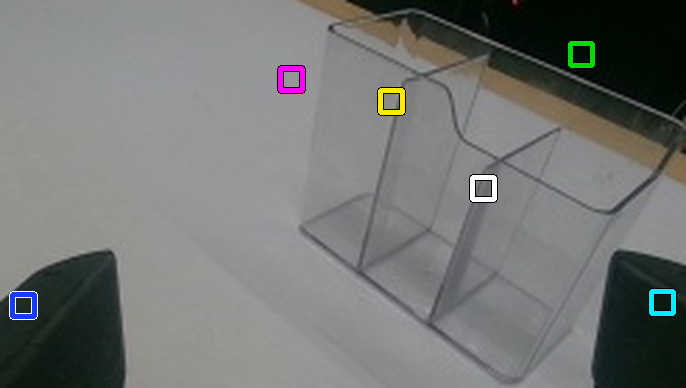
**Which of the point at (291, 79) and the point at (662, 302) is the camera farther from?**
point at (291, 79)

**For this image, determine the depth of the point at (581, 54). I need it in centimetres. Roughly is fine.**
201

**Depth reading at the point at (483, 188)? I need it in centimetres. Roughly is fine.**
21

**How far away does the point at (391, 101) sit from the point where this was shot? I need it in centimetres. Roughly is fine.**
24

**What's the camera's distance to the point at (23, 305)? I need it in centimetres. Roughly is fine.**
7

